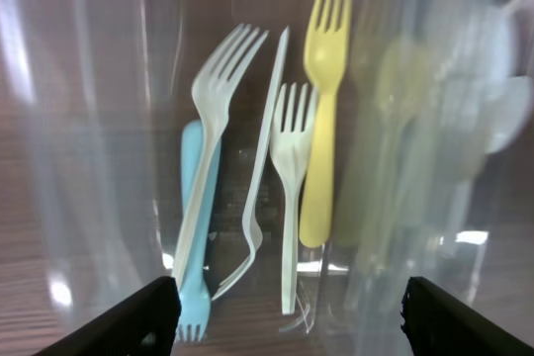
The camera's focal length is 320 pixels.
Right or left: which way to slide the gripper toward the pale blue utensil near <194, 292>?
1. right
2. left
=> 2. left
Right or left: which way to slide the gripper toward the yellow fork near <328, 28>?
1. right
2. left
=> 1. right
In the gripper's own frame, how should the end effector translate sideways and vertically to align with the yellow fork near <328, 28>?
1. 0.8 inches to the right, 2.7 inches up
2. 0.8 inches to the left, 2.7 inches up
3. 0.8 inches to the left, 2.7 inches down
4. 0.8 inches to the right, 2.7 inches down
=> 1. 0.8 inches to the right, 2.7 inches up
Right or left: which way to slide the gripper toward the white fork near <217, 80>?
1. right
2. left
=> 2. left
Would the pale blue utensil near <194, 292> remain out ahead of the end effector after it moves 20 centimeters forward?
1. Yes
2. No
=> 2. No
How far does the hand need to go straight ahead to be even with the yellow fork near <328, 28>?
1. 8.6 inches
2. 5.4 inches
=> 2. 5.4 inches
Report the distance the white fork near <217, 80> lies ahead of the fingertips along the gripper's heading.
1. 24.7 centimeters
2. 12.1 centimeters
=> 2. 12.1 centimeters
